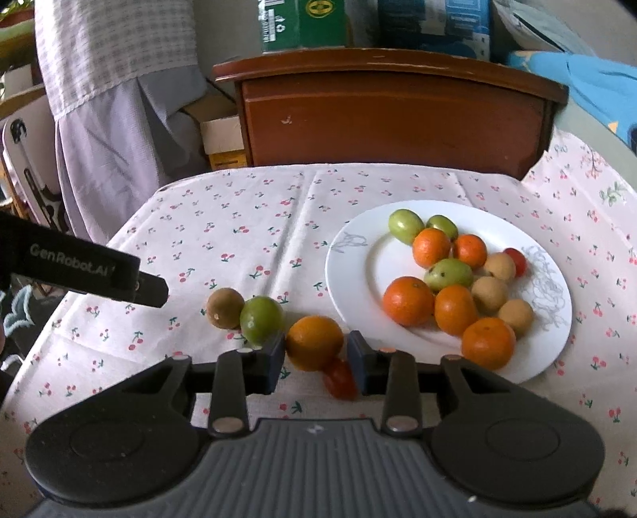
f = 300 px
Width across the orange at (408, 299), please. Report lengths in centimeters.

Roughly 3 cm.

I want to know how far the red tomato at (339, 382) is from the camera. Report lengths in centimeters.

Its depth is about 15 cm.

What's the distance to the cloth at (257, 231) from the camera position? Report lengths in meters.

It's roughly 0.29 m from the lens.

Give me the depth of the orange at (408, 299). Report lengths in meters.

Its depth is about 0.17 m.

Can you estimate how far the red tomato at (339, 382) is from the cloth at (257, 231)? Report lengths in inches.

7 in or so.

